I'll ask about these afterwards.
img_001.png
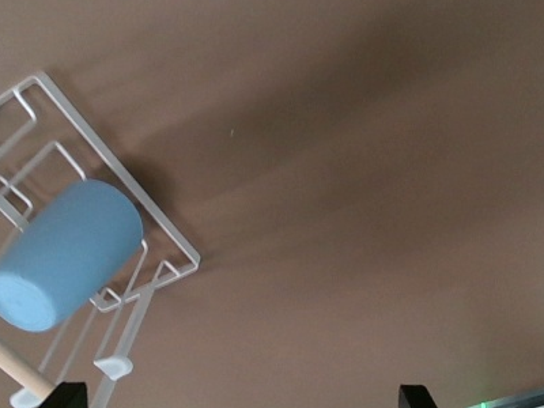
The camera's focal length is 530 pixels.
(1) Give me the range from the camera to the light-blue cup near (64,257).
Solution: 37.7 cm.
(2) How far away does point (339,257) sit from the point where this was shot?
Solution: 50.6 cm.
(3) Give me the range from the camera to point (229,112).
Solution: 43.0 cm.
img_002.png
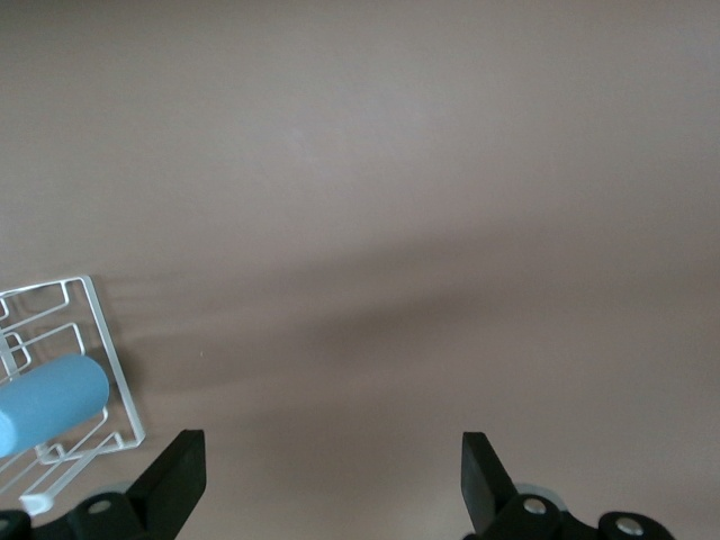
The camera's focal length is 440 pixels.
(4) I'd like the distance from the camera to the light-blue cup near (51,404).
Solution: 43.4 cm.
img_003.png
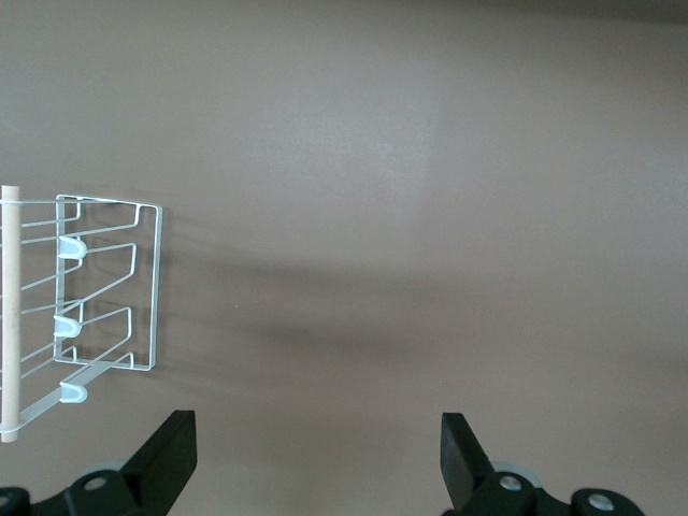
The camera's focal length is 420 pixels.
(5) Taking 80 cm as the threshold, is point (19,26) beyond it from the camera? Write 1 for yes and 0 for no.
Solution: 0
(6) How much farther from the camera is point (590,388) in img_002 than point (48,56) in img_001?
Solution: 13.3 cm.
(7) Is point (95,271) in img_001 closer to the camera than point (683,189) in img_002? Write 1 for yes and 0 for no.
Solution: 1
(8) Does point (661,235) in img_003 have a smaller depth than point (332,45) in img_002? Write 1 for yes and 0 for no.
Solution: 0
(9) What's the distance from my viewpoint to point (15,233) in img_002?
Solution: 50.7 cm.
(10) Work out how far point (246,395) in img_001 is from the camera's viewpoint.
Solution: 64.1 cm.
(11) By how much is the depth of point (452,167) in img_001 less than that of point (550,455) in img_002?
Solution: 12.9 cm.
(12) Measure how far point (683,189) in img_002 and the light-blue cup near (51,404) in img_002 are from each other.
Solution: 72.0 cm.
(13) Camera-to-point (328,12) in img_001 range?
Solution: 37.8 cm.
